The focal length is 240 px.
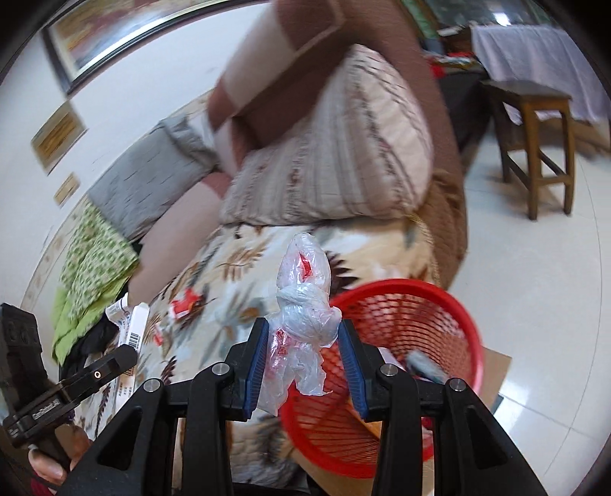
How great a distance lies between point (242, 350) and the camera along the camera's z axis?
9.6 centimetres

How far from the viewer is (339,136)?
1.100 ft

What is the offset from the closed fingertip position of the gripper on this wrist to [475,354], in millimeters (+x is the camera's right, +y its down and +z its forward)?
(144, 39, 15)

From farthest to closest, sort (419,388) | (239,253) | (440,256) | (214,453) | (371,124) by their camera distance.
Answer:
(239,253) > (440,256) > (371,124) > (419,388) > (214,453)

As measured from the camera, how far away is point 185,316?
522mm

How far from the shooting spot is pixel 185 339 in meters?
0.444

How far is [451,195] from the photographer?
0.358 meters

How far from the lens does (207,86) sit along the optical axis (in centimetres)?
92.0

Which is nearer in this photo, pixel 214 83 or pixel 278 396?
pixel 278 396

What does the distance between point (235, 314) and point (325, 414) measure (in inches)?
9.29

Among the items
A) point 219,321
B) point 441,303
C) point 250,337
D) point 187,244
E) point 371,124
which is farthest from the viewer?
point 187,244

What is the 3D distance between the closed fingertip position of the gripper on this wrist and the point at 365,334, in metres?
0.201

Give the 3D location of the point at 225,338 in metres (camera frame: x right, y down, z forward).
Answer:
(-0.127, 0.125, 0.364)

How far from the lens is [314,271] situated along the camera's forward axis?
5.19 inches

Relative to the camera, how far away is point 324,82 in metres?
0.437

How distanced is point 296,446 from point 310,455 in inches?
0.71

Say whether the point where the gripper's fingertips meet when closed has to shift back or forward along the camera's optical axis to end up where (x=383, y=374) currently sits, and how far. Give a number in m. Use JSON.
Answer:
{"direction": "back", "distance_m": 0.058}

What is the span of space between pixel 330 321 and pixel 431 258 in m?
0.312

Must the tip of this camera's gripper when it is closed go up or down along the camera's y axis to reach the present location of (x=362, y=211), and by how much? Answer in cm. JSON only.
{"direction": "up", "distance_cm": 11.5}

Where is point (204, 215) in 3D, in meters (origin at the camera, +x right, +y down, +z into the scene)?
(-0.384, -0.190, 0.858)

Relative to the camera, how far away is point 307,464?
0.938 ft

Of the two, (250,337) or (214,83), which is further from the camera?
(214,83)

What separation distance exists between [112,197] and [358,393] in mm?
1115

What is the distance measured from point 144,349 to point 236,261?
374 mm

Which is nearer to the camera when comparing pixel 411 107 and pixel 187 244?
pixel 411 107

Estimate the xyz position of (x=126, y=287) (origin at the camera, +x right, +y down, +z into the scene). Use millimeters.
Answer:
(-698, 93, 743)

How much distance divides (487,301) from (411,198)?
1.623ft
